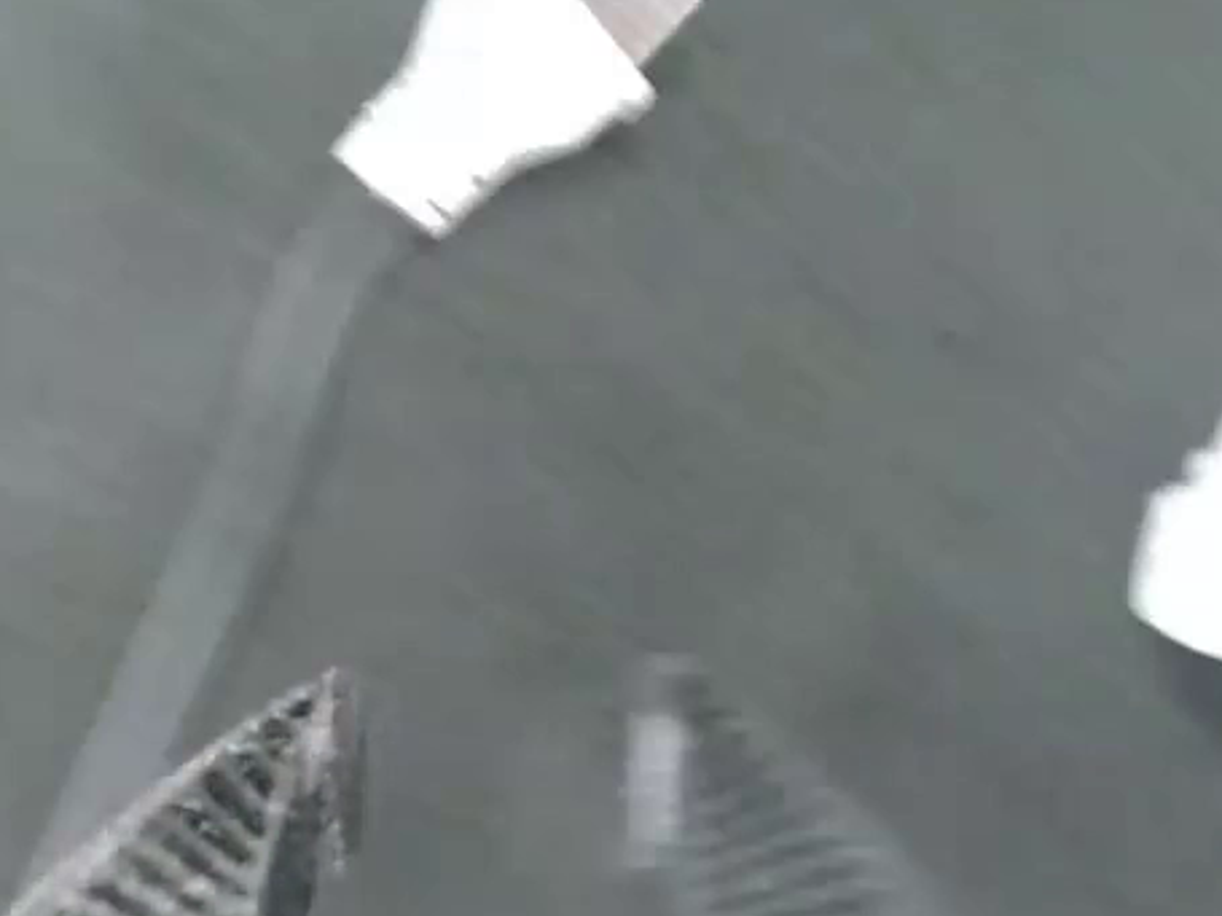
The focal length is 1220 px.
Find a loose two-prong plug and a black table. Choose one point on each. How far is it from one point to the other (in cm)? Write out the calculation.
Loose two-prong plug: pixel (498, 63), depth ≈ 17.8 cm
Black table: pixel (917, 331), depth ≈ 18.4 cm
Offset in the image plane ≈ 7.4 cm
Depth offset = 18.4 − 17.8 = 0.6 cm
Total distance = √(offset in the image plane² + depth offset²) = √(7.4² + 0.6²) = 7.4 cm
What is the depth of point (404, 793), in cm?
18.5
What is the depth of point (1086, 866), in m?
0.181
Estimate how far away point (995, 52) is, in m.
0.185
